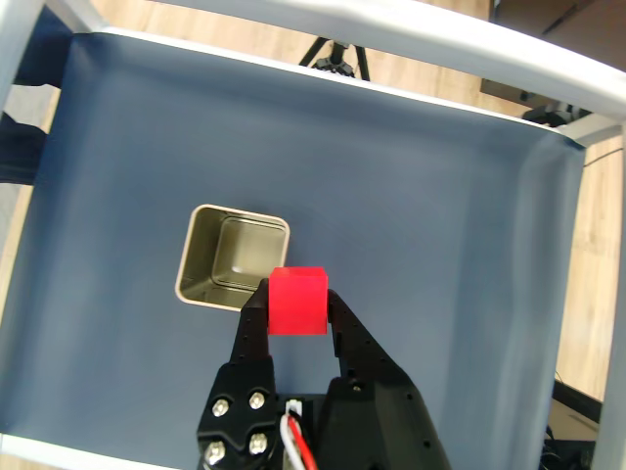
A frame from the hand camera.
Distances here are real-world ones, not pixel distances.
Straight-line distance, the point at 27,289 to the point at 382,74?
120.2cm.

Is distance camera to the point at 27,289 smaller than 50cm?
Yes.

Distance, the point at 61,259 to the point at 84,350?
9.7cm.

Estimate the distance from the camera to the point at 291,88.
26.5cm.

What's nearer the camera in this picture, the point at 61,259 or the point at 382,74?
The point at 61,259.

